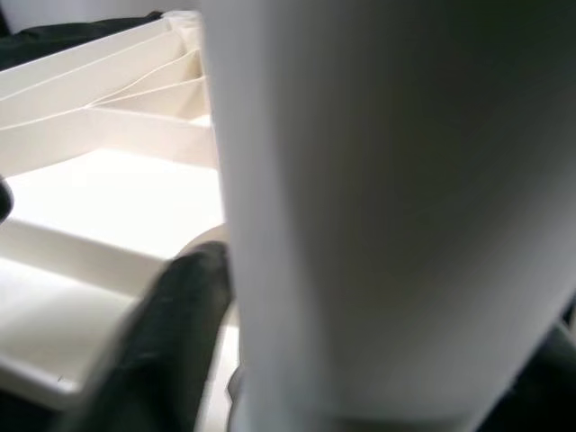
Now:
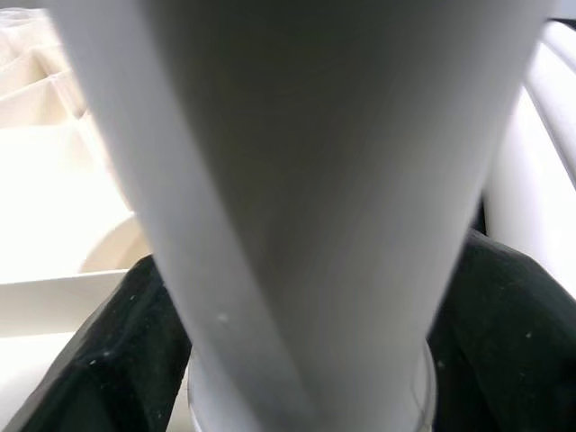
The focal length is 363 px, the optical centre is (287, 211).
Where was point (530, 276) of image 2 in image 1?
out of view
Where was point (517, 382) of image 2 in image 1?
out of view
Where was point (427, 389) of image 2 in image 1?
out of view
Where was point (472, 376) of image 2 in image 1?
out of view
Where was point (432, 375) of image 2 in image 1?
out of view
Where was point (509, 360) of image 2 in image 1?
out of view
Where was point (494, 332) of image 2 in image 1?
out of view
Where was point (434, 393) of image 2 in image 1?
out of view
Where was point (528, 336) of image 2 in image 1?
out of view
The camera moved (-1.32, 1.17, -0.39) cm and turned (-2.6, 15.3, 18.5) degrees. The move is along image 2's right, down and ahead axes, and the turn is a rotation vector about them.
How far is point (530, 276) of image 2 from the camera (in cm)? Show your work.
Match in image 1: out of view, so can't triangulate
Depth by eye ≈ 6.3 cm
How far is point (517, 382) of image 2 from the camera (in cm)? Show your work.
Match in image 1: out of view, so can't triangulate
Depth by eye ≈ 6.1 cm
